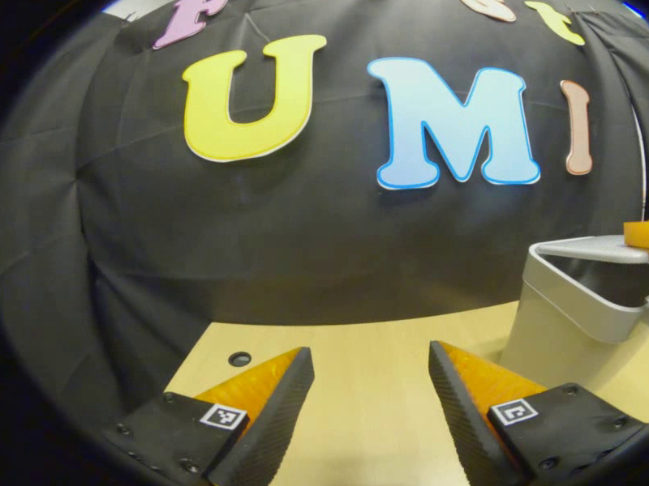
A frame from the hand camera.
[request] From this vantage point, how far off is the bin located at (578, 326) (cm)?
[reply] 16.4 cm.
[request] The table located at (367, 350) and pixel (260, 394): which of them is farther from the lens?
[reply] The table located at (367, 350) lies farther out.
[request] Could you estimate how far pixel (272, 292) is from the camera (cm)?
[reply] About 59.5 cm from the camera.
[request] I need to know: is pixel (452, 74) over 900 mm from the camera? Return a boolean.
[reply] false
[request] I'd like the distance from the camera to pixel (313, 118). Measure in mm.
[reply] About 455 mm from the camera.
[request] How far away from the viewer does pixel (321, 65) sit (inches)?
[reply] 16.2 in.
